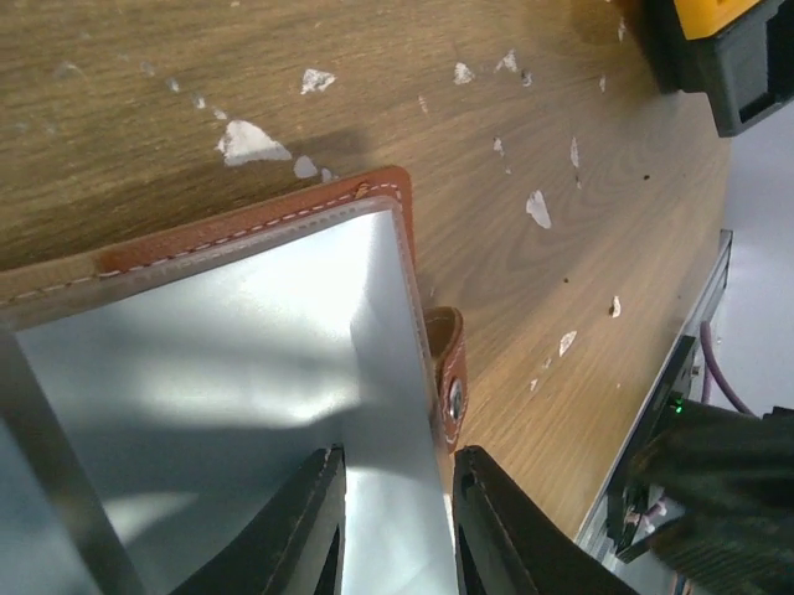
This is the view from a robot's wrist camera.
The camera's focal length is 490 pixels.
How far should you strafe to line up with the leather cover at (x=37, y=291) in cm?
Answer: 4.5 centimetres to the left
vertical offset of the leather cover at (x=37, y=291) from the tool axis in the tool frame in cm?
Answer: 4.7 centimetres up
